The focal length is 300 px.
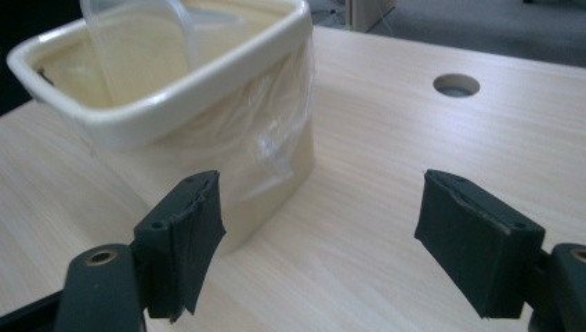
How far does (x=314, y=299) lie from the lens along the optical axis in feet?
0.70

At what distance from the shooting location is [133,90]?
0.26m

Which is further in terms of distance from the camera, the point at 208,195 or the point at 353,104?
the point at 353,104

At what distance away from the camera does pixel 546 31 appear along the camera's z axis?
1645 mm

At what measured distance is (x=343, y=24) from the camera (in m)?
1.88

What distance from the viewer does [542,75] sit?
0.34 metres

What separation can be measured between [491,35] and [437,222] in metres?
2.10

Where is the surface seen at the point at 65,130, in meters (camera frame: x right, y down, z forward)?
(-0.307, -0.049, 0.404)

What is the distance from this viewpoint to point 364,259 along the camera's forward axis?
227 mm

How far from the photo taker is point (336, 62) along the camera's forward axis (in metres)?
0.42

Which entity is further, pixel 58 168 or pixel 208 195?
pixel 58 168

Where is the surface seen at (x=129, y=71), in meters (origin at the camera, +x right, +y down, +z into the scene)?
(-0.138, -0.082, 0.254)

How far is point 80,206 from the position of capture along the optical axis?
306 mm

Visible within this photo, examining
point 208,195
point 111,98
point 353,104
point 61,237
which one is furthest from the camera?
point 353,104

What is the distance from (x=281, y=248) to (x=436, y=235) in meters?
0.17

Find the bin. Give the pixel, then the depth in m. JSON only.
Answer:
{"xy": [172, 104], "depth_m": 0.138}

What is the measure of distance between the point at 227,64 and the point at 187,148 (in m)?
0.05

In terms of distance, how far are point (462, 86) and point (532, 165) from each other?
14.1cm
